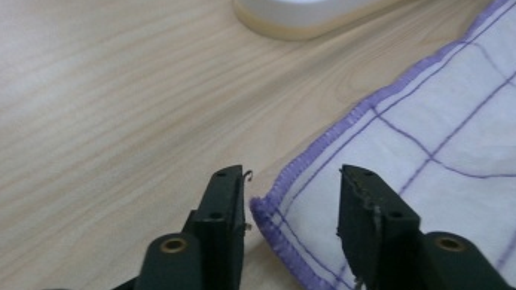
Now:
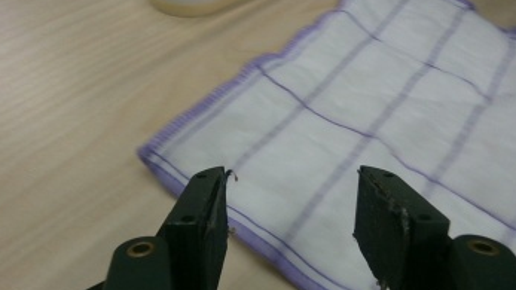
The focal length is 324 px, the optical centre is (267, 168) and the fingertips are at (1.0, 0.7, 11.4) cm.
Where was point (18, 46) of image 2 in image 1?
[84, 64]
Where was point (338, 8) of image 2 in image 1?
[466, 39]
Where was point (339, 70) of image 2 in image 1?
[472, 114]
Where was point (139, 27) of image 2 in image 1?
[228, 49]
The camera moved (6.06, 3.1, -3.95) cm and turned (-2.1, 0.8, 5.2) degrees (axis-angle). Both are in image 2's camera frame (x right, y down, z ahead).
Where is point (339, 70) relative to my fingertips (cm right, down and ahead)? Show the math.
Match in image 1: (472, 114)
Lens distortion: small
Without the rotation = (472, 114) rotated by (2.1, -0.8, -5.2) degrees = (461, 84)
Shift in x = 461 - 339 = 122 px
Pixels from centre = 461 - 267 = 194 px
Depth = (focal length × move right - pixels from centre × move ahead) / shift = (324 × 6.06 - 194 × (-3.95)) / 122 = (1963.44 - (-766.3)) / 122 = 2729.74 / 122 = 22.4 cm
Right of the camera = (x - centre x) × depth / focal length = (339 - 267) × 22.4 / 324 = 5.0 cm
Down from the camera = (y - centre y) × depth / focal length = (70 - 168) × 22.4 / 324 = -6.8 cm
From the fingertips = (right, down, depth) - fingertips = (5.0, -6.8, 22.4) - (1.0, 0.7, 11.4) = (4.0, -7.5, 11.0) cm
Between the fingers? no
